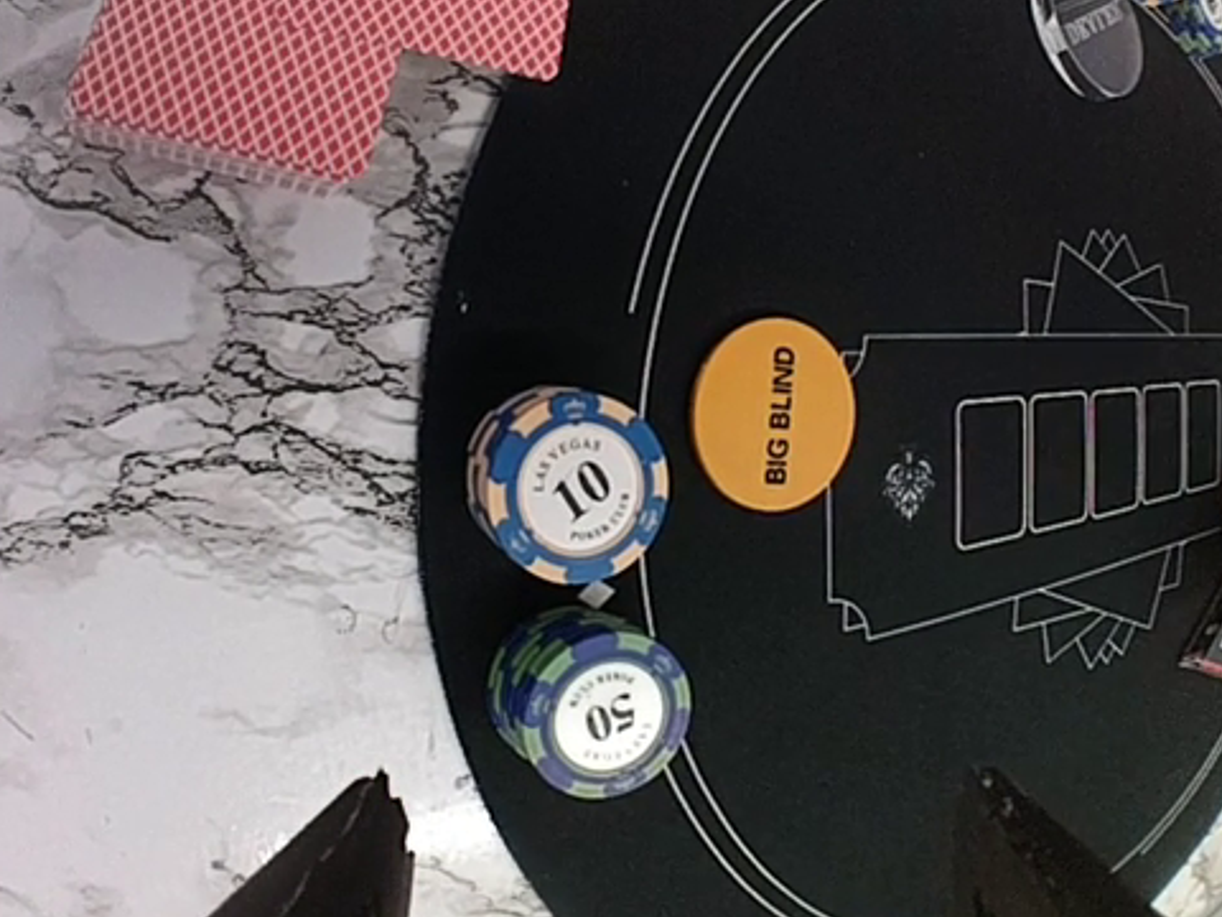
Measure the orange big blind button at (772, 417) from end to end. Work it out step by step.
Real span ≈ 4.9 cm
Edges: (772, 319), (772, 510)
Span in pixels = 510 − 319 = 191 px
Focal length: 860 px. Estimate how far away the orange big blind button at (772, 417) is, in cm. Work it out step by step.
Distance from the camera = focal length × real span / span in pixels = 860 × 4.9 / 191 = 22.1 cm
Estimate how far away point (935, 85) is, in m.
0.25
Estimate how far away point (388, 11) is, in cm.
16.2
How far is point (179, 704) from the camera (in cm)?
15.7
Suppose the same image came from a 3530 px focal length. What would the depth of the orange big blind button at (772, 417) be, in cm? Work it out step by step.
Distance from the camera = focal length × real span / span in pixels = 3530 × 4.9 / 191 = 90.6 cm
